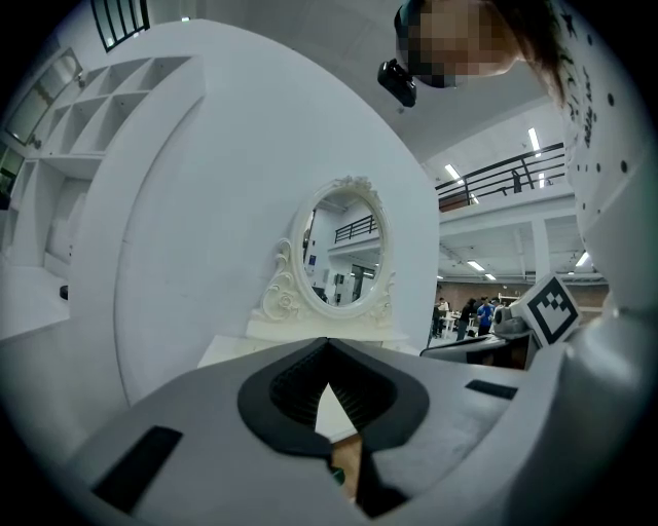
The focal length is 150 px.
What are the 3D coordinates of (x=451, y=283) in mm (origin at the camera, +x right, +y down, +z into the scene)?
(4775, 752, 5057)

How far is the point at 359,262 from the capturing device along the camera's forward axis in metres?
0.78

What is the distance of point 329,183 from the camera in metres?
0.67

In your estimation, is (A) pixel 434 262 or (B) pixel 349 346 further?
(A) pixel 434 262

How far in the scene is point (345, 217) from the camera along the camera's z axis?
0.75 metres

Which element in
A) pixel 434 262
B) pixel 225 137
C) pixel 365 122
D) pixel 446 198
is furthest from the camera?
pixel 446 198

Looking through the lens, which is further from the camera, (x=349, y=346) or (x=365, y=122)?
(x=365, y=122)

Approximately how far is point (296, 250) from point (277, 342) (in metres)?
0.34

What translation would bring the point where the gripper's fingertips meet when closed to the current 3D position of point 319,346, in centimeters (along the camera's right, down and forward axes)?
(-1.4, 0.0, -1.7)

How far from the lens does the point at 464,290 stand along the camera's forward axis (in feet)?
15.13

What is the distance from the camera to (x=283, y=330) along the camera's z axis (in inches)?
20.41

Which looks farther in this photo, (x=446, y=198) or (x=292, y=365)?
(x=446, y=198)

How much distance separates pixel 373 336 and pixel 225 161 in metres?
1.01

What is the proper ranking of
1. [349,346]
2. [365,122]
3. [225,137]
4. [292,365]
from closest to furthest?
1. [292,365]
2. [349,346]
3. [225,137]
4. [365,122]

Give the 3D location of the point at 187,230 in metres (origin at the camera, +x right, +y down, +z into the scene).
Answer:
(-0.542, -0.128, 0.474)

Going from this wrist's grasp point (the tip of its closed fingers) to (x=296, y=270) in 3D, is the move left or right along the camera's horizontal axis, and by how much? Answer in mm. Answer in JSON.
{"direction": "left", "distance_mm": 130}

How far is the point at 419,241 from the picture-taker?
1011 millimetres

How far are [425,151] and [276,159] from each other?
4.99 m

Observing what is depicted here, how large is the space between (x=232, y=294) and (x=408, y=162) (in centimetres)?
147.0

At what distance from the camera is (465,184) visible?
2.50 m

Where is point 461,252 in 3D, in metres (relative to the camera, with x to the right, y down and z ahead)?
(3.873, -0.333, 3.717)

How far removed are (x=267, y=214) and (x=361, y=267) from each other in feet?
1.68

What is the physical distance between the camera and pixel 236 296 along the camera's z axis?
0.55 meters

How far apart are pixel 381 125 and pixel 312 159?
80.3cm

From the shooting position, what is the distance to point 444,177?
4.35 m

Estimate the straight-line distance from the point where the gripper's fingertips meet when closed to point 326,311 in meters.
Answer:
0.56

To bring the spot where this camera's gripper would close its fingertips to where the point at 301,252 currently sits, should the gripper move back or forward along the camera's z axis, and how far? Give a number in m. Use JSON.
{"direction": "forward", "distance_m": 0.503}
